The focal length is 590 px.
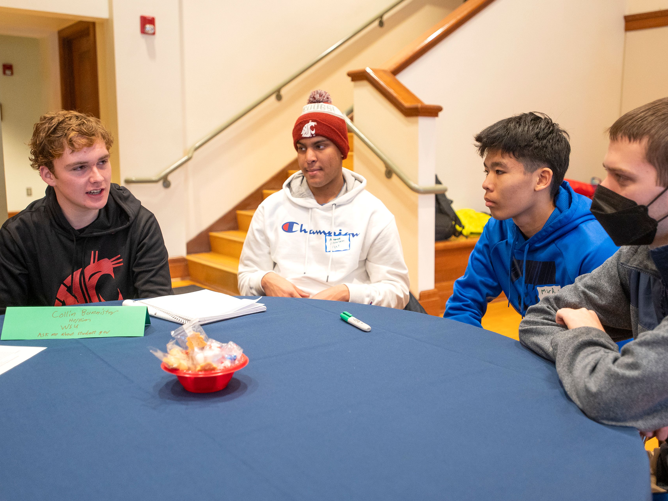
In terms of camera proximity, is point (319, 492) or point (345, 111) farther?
point (345, 111)

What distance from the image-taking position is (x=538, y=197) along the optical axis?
5.64 feet

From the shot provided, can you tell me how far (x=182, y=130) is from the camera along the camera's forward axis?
178 inches

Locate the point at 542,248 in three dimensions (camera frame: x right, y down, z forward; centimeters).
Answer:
(61, -1, 173)

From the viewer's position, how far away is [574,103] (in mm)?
5398

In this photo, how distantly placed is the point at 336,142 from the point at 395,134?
5.24ft

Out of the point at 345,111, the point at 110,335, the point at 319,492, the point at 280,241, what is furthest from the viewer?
the point at 345,111

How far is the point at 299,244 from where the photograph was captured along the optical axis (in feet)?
7.39

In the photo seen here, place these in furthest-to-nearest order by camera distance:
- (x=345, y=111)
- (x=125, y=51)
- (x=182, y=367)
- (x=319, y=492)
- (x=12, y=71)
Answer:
(x=12, y=71) > (x=345, y=111) > (x=125, y=51) > (x=182, y=367) > (x=319, y=492)

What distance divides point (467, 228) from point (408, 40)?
2.34m

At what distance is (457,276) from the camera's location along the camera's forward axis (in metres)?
4.18

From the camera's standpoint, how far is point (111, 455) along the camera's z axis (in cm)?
81

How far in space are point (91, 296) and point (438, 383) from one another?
1.34 meters

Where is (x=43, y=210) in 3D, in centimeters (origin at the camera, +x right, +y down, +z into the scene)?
(-93, -13, 192)

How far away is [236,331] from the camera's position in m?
1.38

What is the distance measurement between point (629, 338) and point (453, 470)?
2.35 ft

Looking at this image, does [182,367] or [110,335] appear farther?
[110,335]

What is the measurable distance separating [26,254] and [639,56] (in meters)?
5.82

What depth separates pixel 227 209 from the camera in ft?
16.2

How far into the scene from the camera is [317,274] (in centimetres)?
219

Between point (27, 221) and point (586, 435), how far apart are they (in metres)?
1.71

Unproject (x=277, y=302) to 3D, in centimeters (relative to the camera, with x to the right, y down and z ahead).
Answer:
(-16, 14, 165)

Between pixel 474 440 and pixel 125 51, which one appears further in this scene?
pixel 125 51
